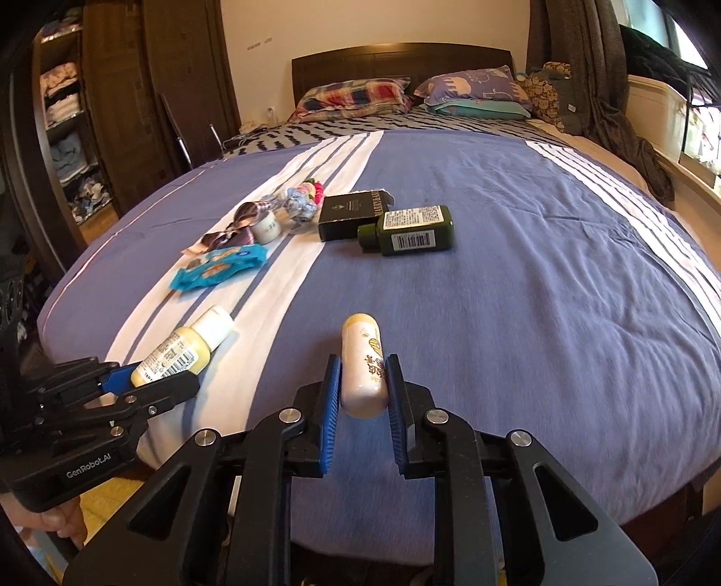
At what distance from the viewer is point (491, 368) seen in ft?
0.467

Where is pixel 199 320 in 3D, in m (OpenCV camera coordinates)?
(-0.111, 0.015, 0.170)

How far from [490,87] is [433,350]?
1612 mm

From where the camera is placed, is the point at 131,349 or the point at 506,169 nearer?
the point at 131,349

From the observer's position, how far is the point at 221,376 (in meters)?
0.162

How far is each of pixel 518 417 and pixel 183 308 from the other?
276 millimetres

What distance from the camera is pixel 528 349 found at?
145 millimetres

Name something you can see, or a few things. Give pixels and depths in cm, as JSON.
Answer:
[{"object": "black box", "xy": [349, 216], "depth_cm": 26.6}, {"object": "small white jar", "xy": [267, 227], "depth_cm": 28.2}, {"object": "slim cream tube", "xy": [363, 361], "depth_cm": 11.4}, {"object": "dark green bottle", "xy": [412, 229], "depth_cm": 21.7}]

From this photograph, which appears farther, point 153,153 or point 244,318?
point 153,153

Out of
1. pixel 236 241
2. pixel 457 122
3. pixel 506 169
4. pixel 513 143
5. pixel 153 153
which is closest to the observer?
pixel 236 241

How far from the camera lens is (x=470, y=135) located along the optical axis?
65.6 cm

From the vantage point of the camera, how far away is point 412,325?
0.173m

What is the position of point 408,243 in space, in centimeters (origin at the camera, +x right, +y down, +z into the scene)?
(4.0, -4.5, 22.4)

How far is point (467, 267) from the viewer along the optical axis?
207 millimetres

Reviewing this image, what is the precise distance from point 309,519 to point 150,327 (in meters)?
0.218

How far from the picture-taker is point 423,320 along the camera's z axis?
17.5 cm

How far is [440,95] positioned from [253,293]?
1.457 metres

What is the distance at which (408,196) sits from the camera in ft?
1.101
